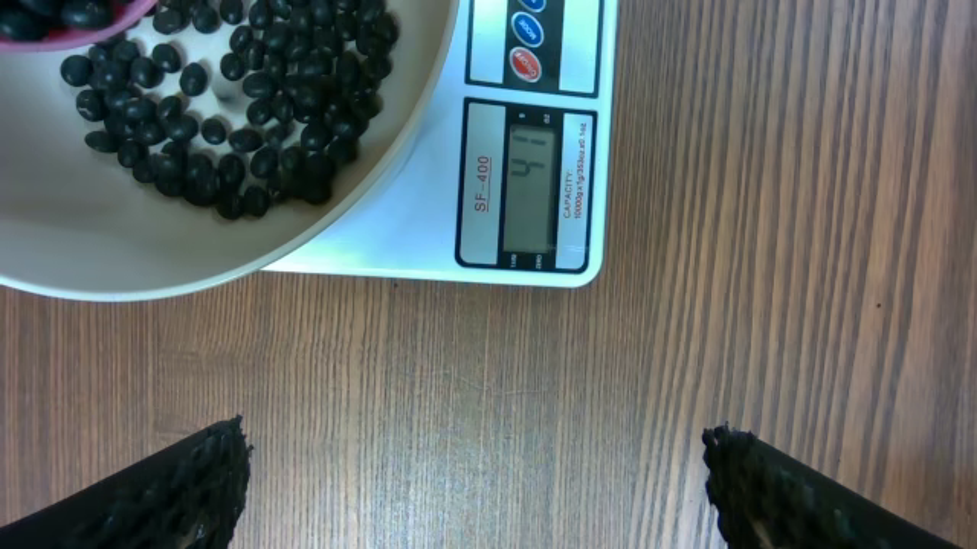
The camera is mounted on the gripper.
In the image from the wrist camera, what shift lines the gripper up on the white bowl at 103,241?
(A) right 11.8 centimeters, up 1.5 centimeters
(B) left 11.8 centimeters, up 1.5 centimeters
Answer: B
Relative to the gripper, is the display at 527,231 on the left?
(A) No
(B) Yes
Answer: A
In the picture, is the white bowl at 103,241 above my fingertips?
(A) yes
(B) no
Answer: A
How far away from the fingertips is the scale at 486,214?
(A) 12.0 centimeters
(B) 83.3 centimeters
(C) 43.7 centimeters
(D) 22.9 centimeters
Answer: A
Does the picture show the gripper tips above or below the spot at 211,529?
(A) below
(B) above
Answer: B
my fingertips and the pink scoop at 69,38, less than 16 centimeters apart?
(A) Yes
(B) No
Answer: B
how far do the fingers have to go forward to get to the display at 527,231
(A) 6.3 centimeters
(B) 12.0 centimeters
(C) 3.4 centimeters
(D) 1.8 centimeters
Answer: B
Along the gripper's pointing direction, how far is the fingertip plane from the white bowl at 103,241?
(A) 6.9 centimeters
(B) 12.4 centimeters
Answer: A
